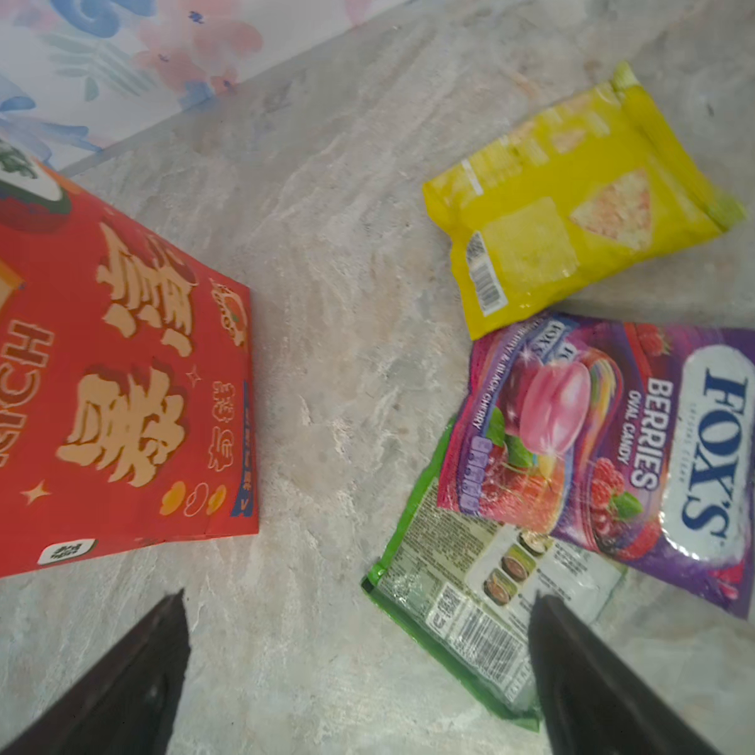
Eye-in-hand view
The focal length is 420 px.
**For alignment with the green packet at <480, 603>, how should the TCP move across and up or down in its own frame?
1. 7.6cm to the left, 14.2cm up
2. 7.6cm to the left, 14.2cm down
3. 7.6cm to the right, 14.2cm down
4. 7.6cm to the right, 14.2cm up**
3

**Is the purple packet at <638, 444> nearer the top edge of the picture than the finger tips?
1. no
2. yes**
2

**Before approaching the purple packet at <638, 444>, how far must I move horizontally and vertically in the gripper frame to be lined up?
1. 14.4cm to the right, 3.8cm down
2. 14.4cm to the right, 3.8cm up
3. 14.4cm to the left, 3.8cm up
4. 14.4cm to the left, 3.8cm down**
1

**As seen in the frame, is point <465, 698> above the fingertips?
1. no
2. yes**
1

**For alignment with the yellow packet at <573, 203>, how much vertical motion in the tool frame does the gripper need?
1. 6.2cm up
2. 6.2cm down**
1

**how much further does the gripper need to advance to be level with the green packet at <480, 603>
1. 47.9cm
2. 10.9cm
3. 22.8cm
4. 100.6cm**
2

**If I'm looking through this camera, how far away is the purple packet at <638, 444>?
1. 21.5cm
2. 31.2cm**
1

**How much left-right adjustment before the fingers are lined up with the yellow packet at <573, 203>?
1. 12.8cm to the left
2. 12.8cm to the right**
2

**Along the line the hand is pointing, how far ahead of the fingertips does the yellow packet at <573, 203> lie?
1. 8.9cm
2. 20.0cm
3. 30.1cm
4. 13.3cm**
2

